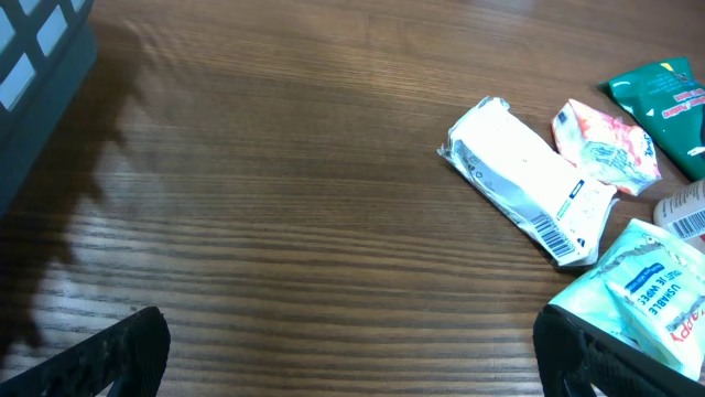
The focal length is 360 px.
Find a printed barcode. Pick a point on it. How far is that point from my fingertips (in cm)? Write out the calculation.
Where the fingertips would meet: at (350, 325), depth: about 9.5 cm
Printed barcode: at (556, 242), depth: about 23.1 cm
Forward = object depth - fingertip depth = 23.1 - 9.5 = 13.6 cm
Right of the fingertips: about 13.3 cm
Down from the fingertips: about -0.6 cm
Straight-line distance = sqrt(forward^2 + right^2 + down^2) = sqrt(13.6^2 + 13.3^2 + (-0.6)^2) = 19.0 cm
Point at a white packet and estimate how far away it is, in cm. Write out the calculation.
Location: (552, 199)
Edges: (466, 113), (600, 238)
Apparent size = sqrt((600 - 466)^2 + (238 - 113)^2) = 183 px
Actual size: about 11.9 cm
Distance = focal length * actual size / apparent size = 360 * 11.9 / 183 = 23.4 cm
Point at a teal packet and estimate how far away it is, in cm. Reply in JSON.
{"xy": [657, 92], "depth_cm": 33.8}
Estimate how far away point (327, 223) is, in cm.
22.0
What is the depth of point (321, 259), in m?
0.21
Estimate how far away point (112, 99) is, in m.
0.23
